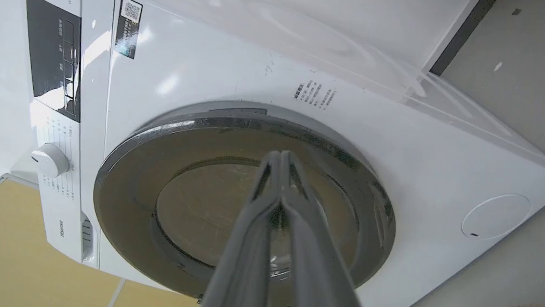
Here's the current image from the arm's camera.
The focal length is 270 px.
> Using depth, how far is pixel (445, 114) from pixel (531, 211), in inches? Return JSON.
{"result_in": 10.6}
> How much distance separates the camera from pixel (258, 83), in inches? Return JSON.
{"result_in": 12.9}
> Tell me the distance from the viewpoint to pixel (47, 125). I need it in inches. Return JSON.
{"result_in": 16.1}
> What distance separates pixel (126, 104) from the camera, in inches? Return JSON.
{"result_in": 14.1}
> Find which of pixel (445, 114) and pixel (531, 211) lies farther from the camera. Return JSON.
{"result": "pixel (531, 211)"}
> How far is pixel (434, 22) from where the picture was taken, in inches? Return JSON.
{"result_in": 28.9}
